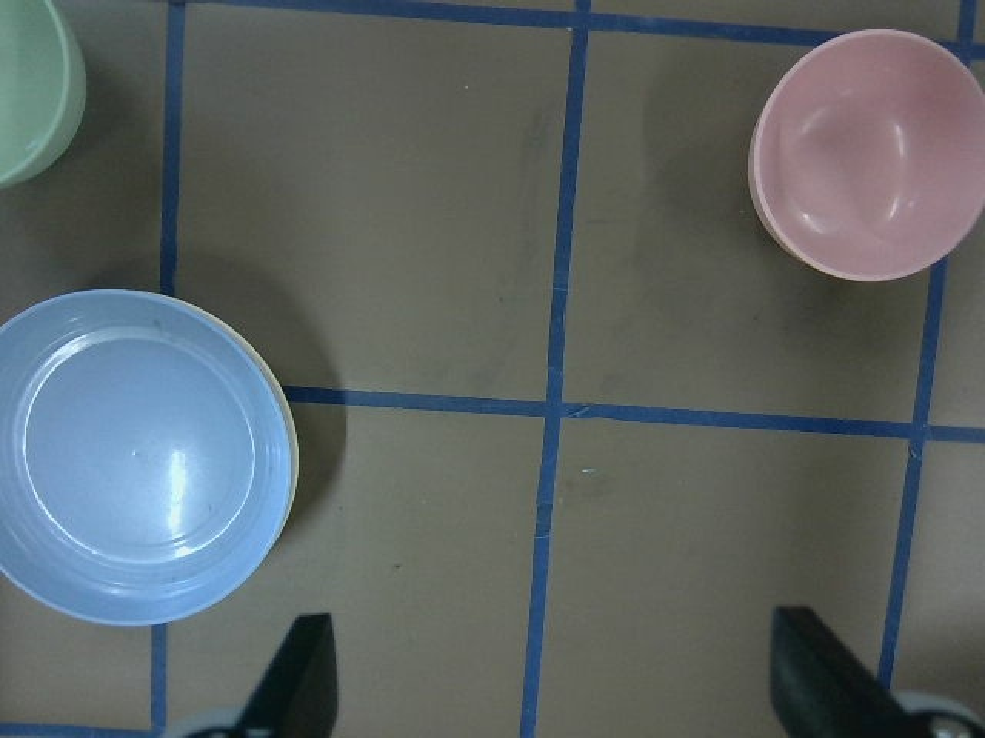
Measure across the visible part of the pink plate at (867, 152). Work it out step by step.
Physical span ≈ 13.6 cm
Opposite edges: (867, 31), (867, 280)
Span in pixels = 280 − 31 = 249 px
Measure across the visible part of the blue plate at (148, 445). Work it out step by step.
Physical span ≈ 20.3 cm
Opposite edges: (148, 294), (148, 623)
Span in pixels = 623 − 294 = 329 px
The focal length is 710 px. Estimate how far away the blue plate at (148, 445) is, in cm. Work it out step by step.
Depth = focal length × physical span / span in pixels = 710 × 20.3 / 329 = 43.8 cm
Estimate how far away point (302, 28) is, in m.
0.43
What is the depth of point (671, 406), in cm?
45.4
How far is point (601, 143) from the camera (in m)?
0.44
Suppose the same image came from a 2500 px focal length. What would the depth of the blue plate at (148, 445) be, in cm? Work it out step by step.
Depth = focal length × physical span / span in pixels = 2500 × 20.3 / 329 = 154.3 cm
